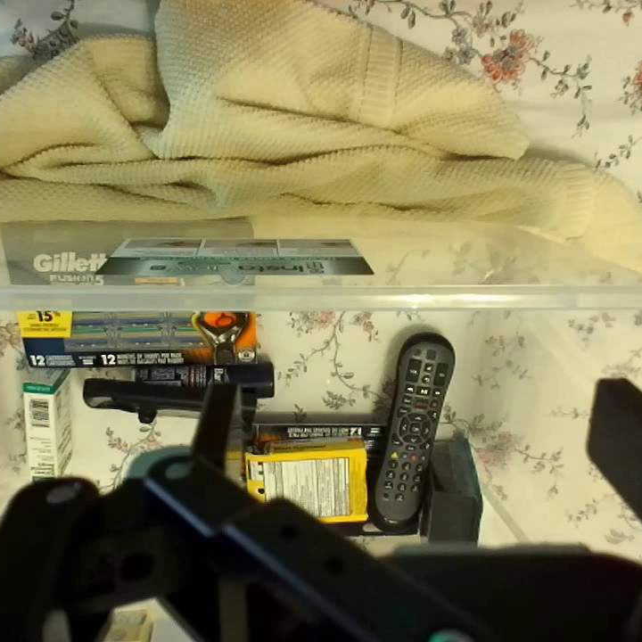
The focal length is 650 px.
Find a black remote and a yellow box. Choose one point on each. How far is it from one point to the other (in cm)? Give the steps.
Black remote: pixel (414, 427), depth ≈ 58.3 cm
Yellow box: pixel (314, 481), depth ≈ 59.8 cm
Difference across the image ≈ 10.3 cm
Depth difference = 59.8 − 58.3 = 1.5 cm
Straight-line distance = √(difference across the image² + depth difference²) = √(10.3² + 1.5²) = 10.4 cm
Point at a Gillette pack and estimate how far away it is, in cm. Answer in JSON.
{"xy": [135, 338], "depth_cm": 56.6}
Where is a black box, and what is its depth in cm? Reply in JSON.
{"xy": [454, 500], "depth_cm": 55.9}
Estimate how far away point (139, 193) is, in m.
0.50
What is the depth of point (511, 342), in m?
0.59
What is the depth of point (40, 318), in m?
0.55
